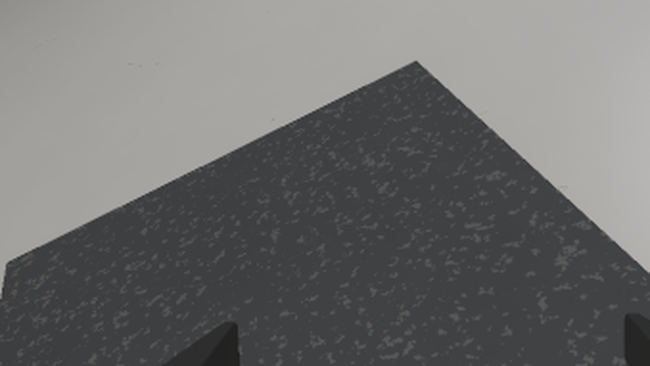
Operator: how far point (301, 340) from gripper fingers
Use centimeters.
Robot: ~10.1 cm.
